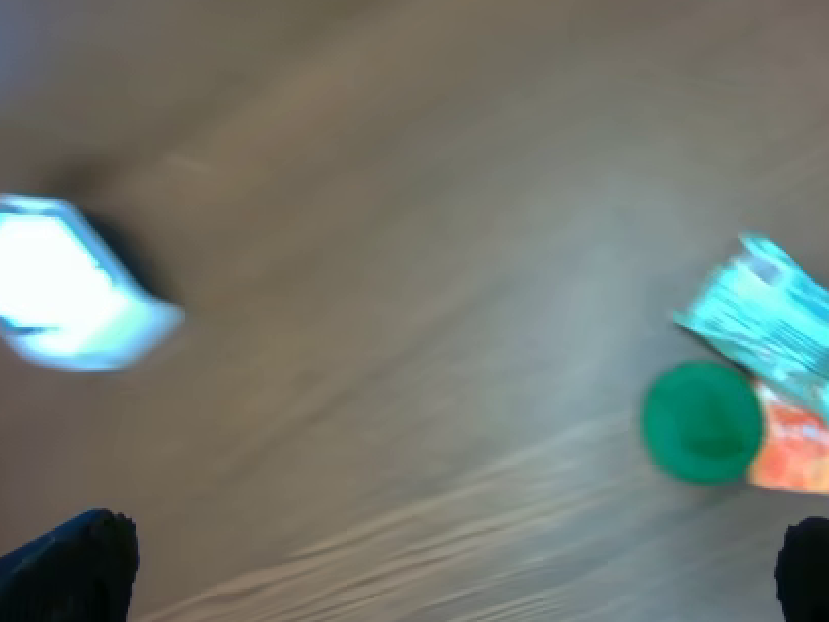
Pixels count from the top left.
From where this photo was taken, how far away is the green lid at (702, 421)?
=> 14.0 in
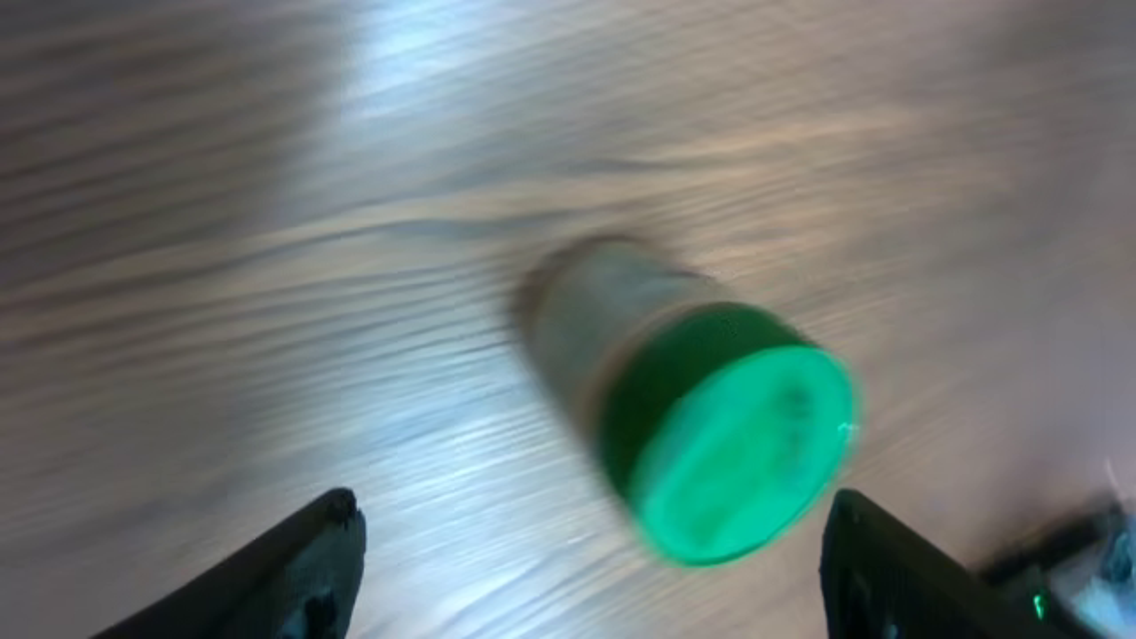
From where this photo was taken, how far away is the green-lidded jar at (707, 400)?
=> 5.0 in
